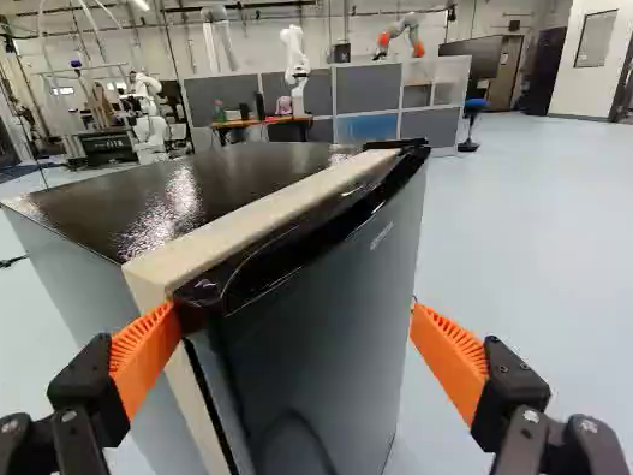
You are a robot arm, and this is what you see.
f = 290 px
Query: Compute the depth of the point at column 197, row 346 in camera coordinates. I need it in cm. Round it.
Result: 17 cm
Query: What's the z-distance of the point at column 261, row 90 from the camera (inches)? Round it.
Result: 123 in
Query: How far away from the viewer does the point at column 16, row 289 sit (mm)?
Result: 1557 mm
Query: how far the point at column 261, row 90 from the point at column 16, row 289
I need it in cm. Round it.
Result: 272 cm
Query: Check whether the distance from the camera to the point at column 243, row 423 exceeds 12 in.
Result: no
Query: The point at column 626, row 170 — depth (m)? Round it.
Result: 3.06 m
